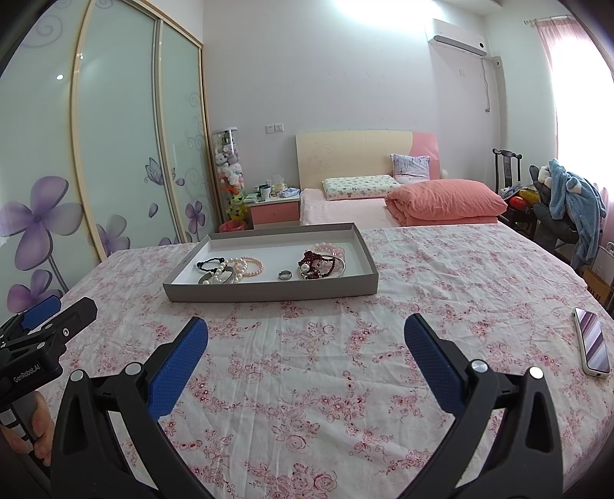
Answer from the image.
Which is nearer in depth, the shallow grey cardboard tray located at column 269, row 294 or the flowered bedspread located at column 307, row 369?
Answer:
It's the flowered bedspread.
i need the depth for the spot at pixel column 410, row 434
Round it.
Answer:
Approximately 14 cm.
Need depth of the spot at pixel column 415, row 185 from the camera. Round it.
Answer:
The camera is 133 cm from the spot at pixel column 415, row 185.
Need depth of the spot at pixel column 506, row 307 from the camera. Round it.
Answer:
Approximately 24 cm.
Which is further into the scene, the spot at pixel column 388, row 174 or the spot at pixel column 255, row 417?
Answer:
The spot at pixel column 388, row 174 is further away.
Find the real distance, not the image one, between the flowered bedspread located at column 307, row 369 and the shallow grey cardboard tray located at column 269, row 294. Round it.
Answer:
About 13 cm apart.
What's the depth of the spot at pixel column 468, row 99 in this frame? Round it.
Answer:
Around 187 cm.
